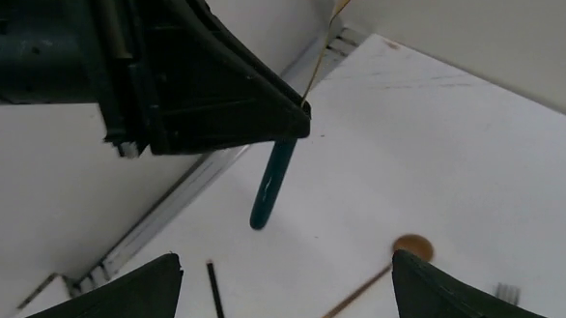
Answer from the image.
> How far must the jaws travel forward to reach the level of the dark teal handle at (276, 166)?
That'd be 3.9 inches.
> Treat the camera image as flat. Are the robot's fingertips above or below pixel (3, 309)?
The robot's fingertips appear above pixel (3, 309) in the camera image.
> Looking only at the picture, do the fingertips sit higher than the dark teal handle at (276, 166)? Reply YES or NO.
NO.
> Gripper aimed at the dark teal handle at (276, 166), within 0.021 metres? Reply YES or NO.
NO
